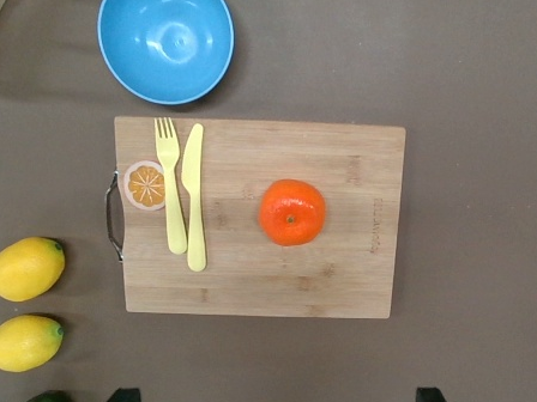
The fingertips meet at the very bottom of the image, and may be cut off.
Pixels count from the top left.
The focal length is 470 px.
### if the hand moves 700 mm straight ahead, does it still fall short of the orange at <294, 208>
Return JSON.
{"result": false}

